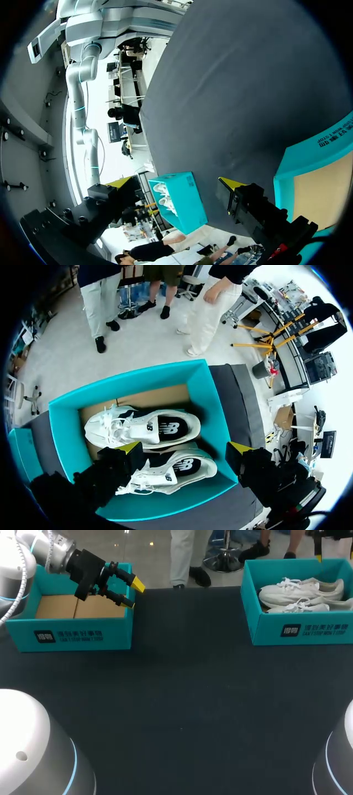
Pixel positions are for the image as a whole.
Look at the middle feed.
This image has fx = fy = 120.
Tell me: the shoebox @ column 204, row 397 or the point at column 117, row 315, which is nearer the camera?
The shoebox @ column 204, row 397
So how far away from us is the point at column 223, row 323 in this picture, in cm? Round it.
About 157 cm
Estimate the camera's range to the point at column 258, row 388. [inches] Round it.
About 59 in
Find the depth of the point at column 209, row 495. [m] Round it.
About 0.19 m
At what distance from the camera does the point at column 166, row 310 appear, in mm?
About 1198 mm
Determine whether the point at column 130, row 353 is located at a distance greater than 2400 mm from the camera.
No
